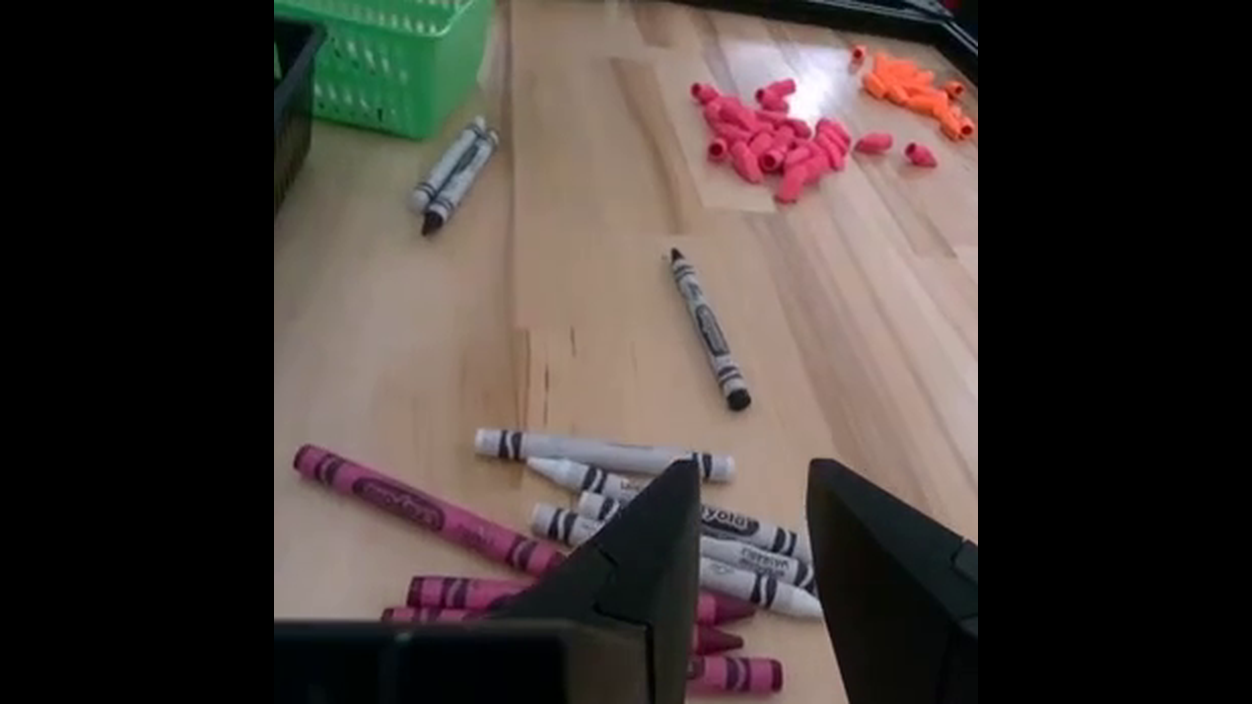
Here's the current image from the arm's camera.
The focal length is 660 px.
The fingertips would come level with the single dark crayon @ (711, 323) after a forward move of 15.5 cm.
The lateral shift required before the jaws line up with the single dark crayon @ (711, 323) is 0.6 cm to the left.
